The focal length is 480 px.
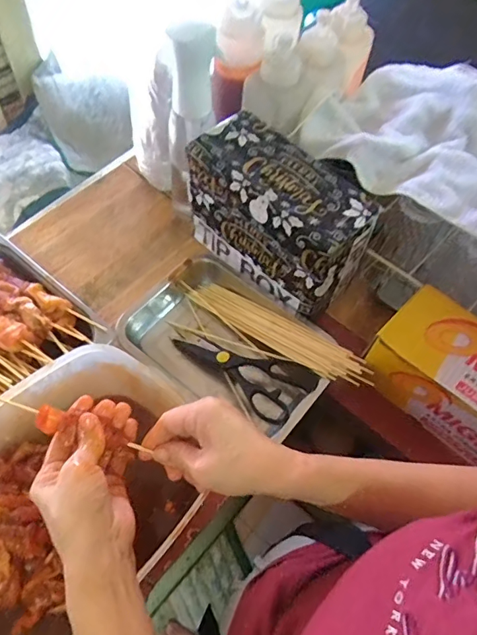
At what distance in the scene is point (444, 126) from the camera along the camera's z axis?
66.5 centimetres

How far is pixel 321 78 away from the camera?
700 mm

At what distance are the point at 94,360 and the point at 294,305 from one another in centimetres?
27.4

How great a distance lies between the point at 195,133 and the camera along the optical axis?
2.132 feet

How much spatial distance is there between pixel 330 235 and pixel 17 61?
111.6cm

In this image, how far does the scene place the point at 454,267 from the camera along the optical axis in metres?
0.584

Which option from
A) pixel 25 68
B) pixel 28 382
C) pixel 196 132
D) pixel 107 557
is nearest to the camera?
pixel 107 557

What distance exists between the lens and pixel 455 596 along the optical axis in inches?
9.42

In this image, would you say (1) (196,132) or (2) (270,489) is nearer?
(2) (270,489)

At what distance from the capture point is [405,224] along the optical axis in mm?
584

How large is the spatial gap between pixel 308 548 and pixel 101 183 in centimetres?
62.8

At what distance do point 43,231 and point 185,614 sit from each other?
0.974m

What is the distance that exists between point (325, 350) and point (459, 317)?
160mm

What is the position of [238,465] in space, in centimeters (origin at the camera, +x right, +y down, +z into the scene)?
(0.0, 11.4, 36.2)

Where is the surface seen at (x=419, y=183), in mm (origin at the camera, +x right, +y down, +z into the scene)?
(216, -159, 576)

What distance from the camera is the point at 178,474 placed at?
40.0 centimetres

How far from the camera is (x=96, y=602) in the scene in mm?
320

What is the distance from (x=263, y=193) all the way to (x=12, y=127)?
1001mm

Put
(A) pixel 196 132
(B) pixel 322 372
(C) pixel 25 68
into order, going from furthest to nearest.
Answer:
(C) pixel 25 68, (A) pixel 196 132, (B) pixel 322 372

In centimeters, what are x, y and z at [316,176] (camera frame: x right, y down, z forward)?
(9.3, -16.9, 57.7)

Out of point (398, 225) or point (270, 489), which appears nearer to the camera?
point (270, 489)

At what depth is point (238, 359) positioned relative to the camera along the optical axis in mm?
603

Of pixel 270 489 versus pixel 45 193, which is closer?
pixel 270 489
